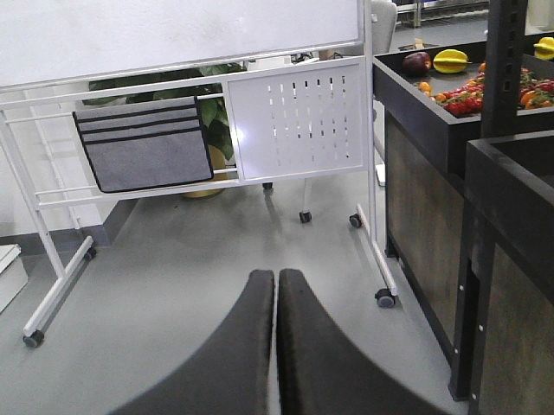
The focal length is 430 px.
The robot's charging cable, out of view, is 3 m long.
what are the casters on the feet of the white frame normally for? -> They let the frame be rolled around on the floor.
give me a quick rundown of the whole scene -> A white metal frame with panels stands on a smooth grey floor, with a leafy plant behind it. Along one side there's a black and brown display unit with colorful produce on top. A dark gripper reaches in from the bottom of the view.
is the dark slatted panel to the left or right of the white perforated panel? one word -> Left
how far between the wheeled white stand near (294,130) and point (497,251) -> 816 mm
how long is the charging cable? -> 3 m
the depth at the wheeled white stand near (294,130)? -> 1434 mm
In this image, is point (497,251) over 500 mm away from the camera? -> yes
